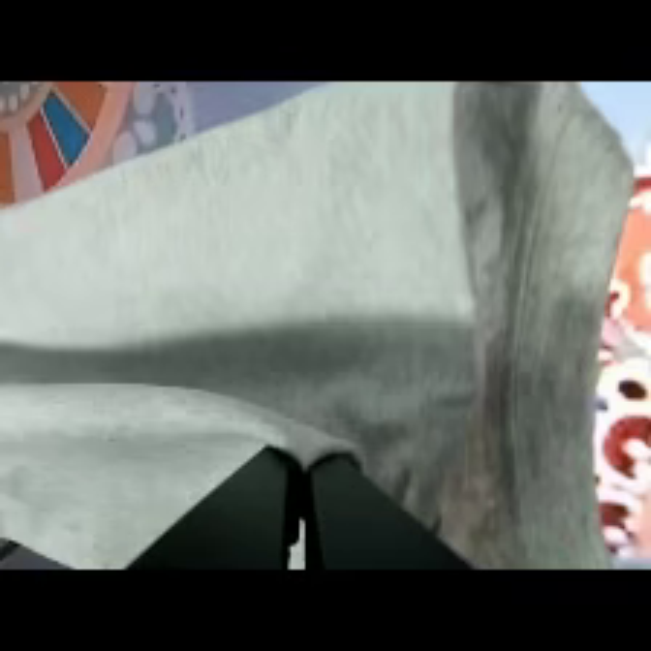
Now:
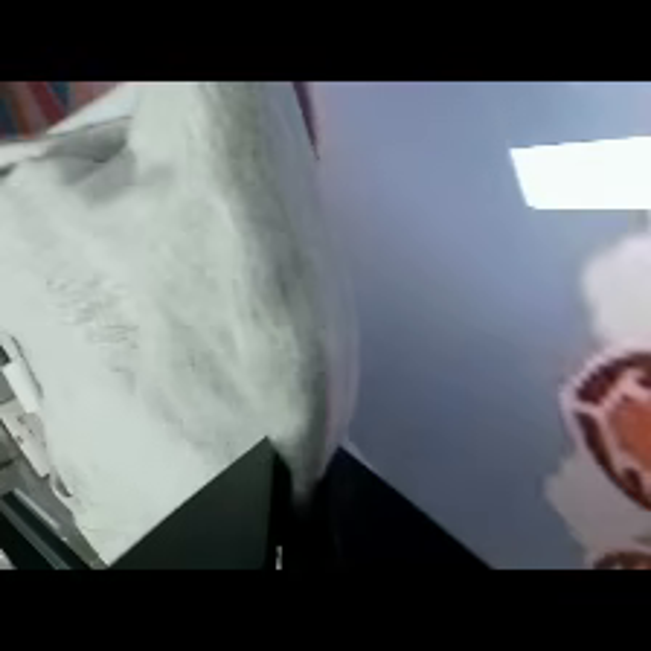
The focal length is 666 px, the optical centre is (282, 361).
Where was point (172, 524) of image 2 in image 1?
on the gripper
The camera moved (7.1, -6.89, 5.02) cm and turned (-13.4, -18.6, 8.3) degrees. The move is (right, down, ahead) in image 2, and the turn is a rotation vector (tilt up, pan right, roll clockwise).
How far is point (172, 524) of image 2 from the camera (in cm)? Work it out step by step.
Same point in image 1: it moves with the camera, so can't triangulate
Depth ~ 11.3 cm
